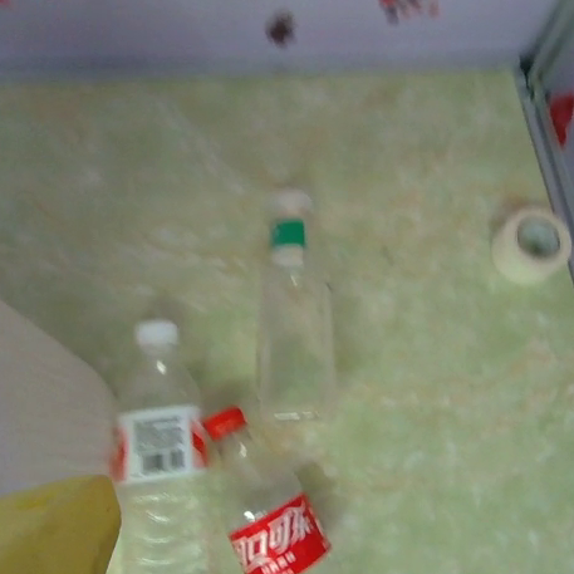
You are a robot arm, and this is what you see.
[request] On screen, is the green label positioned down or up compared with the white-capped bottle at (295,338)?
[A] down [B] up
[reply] B
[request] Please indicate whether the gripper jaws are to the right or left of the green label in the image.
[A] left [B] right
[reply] B
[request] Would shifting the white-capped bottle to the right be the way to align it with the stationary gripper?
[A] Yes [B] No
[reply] A
